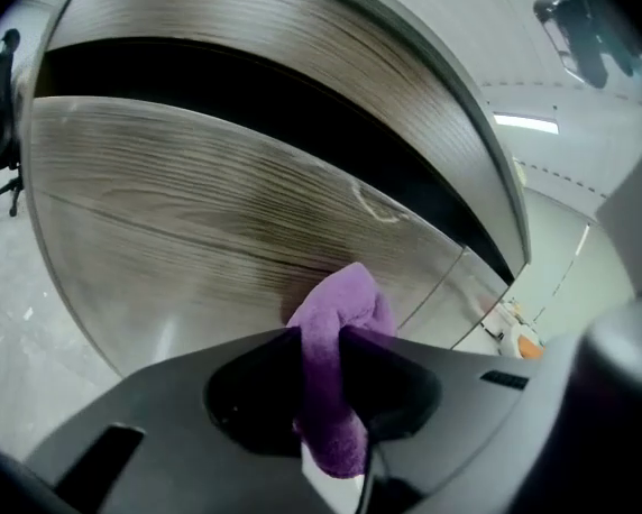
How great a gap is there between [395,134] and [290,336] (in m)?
0.116

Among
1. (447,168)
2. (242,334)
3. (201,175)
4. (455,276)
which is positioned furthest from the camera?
(455,276)

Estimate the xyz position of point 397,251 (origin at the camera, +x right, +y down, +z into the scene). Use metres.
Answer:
(0.055, -0.003, 0.117)

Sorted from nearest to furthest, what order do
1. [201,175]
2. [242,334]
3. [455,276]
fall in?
[201,175] → [242,334] → [455,276]

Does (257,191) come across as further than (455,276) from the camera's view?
No

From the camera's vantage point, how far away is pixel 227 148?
0.057m

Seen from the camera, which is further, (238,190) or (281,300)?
(281,300)

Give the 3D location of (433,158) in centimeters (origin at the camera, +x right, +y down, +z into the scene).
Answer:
(6.6, -5.6, 8.0)

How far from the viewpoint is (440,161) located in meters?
0.082

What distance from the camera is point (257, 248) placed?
87mm

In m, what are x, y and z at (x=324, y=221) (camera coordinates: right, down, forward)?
(0.002, -0.019, 0.089)

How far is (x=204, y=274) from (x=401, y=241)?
0.128m

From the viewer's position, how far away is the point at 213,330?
11.5 cm

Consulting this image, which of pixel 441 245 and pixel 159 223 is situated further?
pixel 441 245

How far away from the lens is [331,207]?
0.279ft

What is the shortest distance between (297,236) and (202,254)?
2.09 inches

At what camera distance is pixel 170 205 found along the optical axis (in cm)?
6.1

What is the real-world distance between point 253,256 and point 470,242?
20.3 cm

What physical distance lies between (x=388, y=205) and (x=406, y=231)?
27mm

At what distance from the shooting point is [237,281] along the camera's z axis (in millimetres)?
95

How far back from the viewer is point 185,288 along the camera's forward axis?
8.8 cm

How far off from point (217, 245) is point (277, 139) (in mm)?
60

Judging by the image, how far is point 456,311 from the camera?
0.767 ft
